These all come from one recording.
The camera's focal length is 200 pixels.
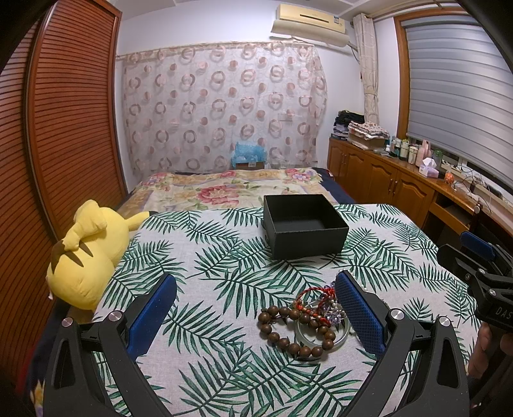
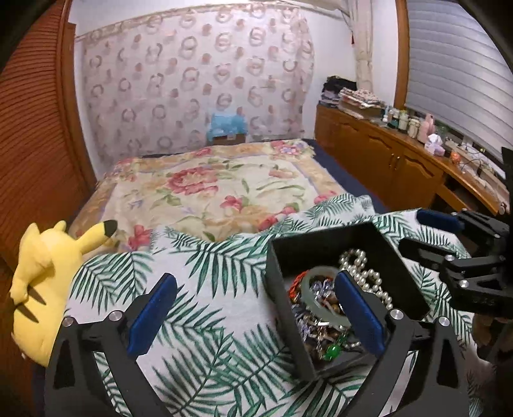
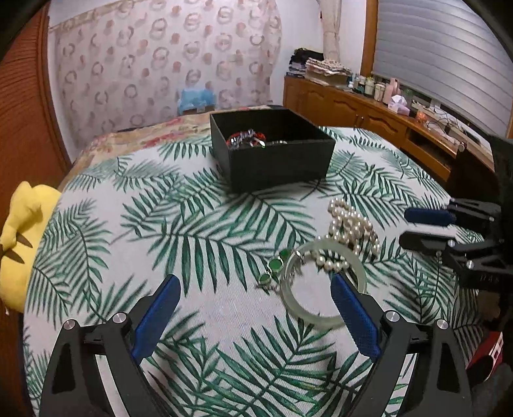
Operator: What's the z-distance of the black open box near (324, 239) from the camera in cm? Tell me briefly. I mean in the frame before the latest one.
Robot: Approximately 20 cm.
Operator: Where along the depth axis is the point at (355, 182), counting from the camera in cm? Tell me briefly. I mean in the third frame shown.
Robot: The camera is 25 cm from the point at (355, 182).
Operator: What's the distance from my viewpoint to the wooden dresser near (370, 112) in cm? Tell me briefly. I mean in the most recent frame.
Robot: Roughly 115 cm.
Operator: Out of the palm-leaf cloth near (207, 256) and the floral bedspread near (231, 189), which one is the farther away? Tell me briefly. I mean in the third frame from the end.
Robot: The floral bedspread is more distant.
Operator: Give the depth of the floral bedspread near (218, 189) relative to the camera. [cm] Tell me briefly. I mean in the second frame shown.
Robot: I'd say 88 cm.
